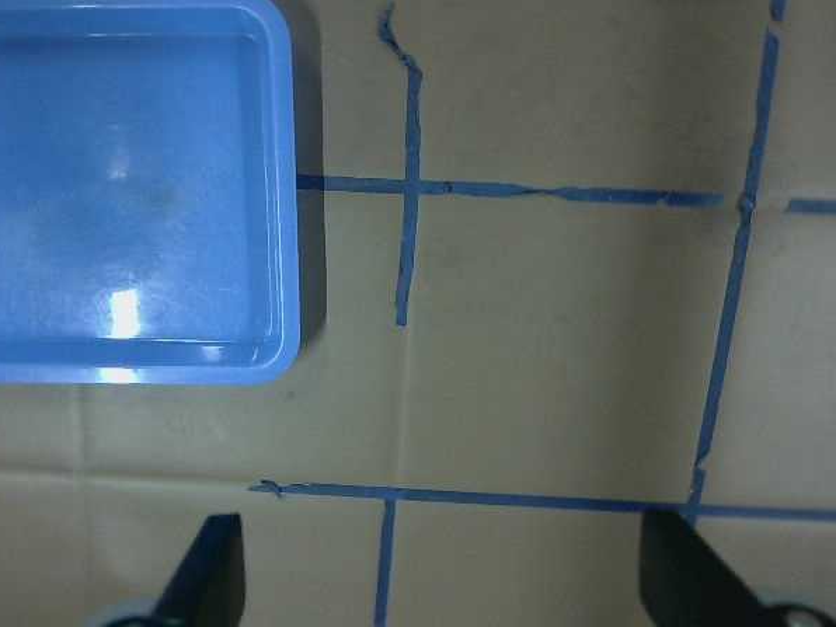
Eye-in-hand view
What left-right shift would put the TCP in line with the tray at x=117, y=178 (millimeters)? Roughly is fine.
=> Probably 207 mm left.
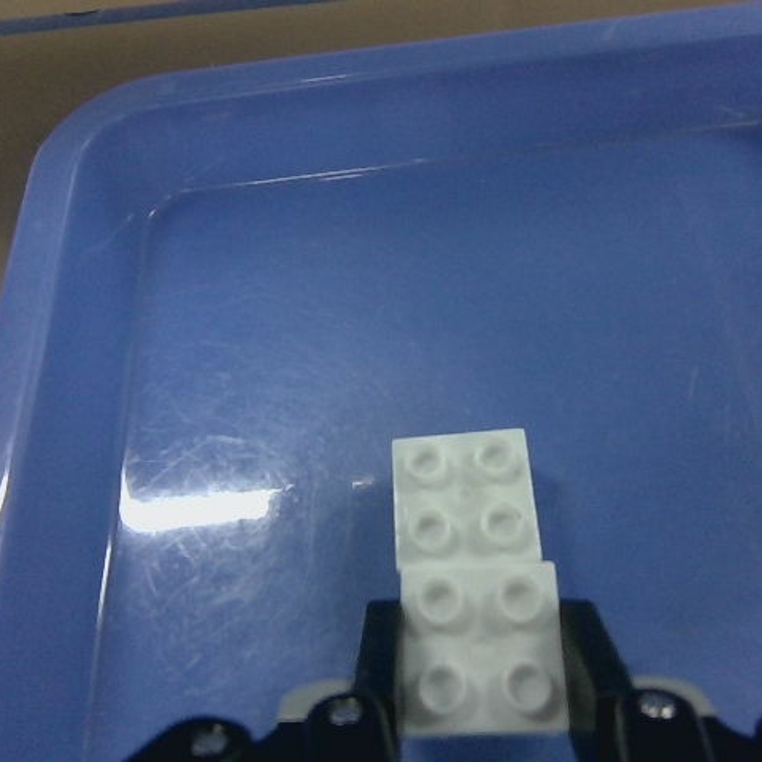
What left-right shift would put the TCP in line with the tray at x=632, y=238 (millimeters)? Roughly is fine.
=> Probably 52 mm right.
